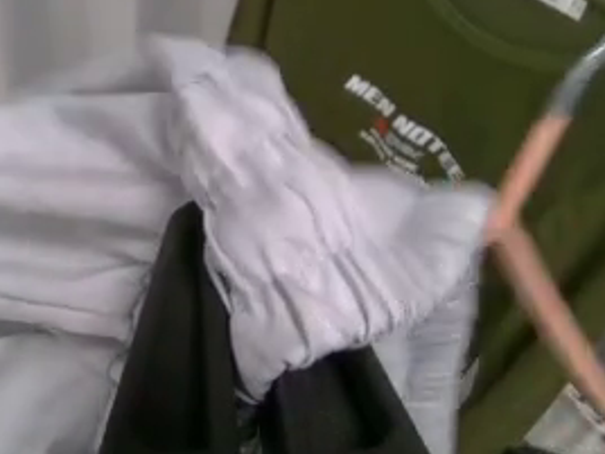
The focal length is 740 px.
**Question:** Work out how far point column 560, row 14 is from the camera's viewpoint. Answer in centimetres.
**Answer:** 56.4 centimetres.

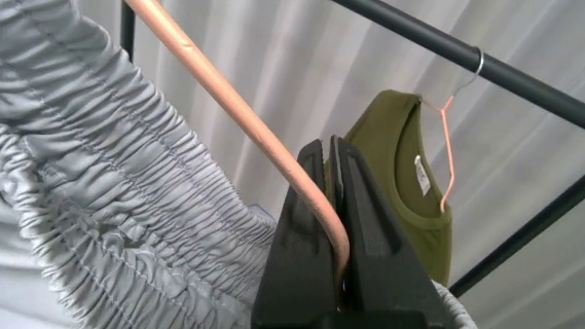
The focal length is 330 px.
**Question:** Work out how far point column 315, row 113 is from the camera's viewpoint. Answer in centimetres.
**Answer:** 118.4 centimetres.

